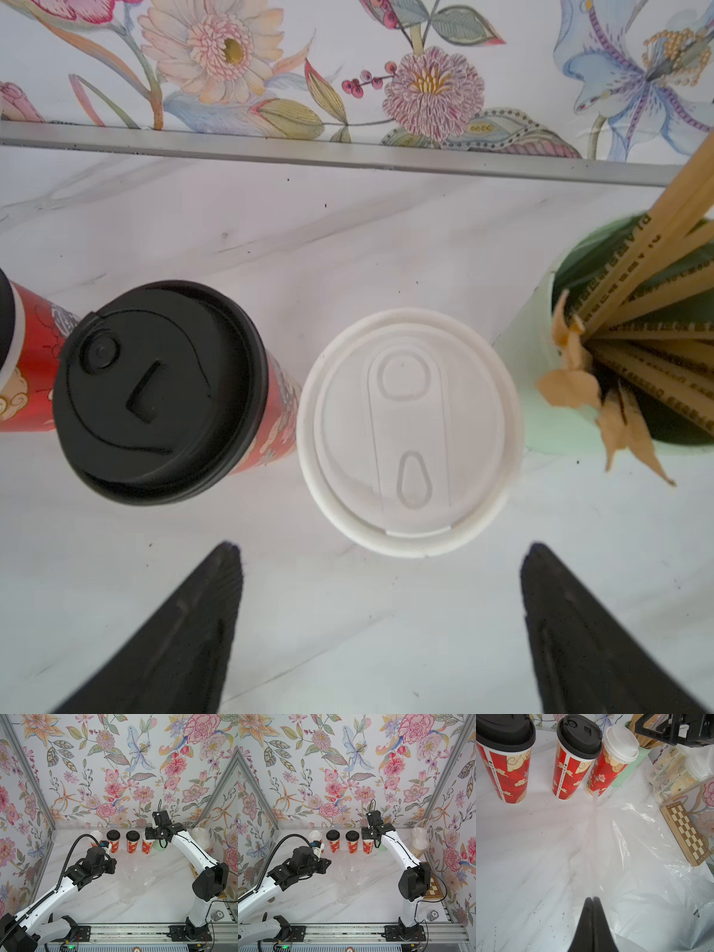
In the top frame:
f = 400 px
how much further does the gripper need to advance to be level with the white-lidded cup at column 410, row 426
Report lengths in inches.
roughly 2.1 inches
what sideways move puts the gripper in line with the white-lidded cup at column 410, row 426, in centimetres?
right 1.1 centimetres
